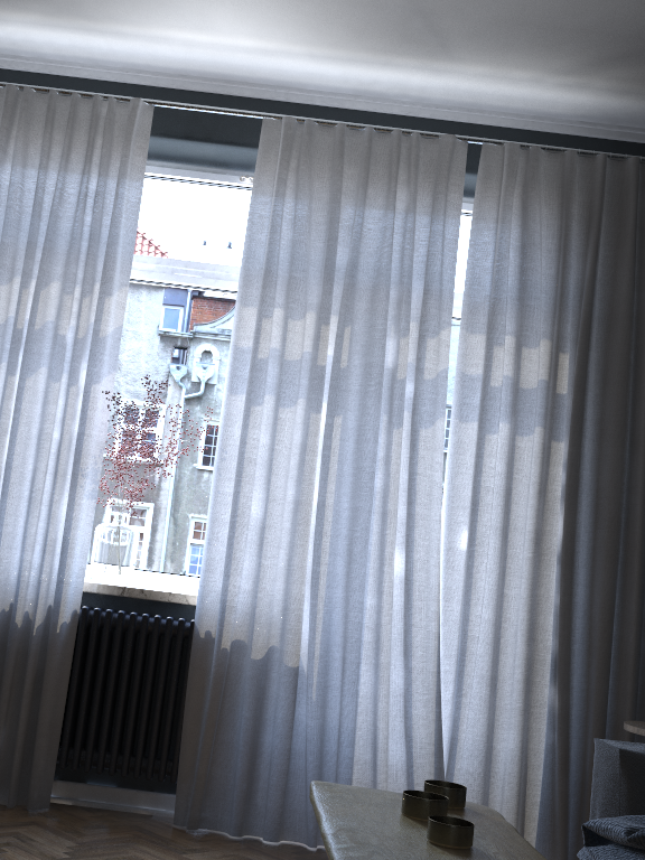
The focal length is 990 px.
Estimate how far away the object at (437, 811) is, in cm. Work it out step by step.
Edge pixels: (402, 802), (465, 802)
Actual span: about 9.9 cm
Span in the image = 465 - 402 = 63 px
Depth = focal length * actual span / span in the image = 990 * 9.9 / 63 = 155.6 cm
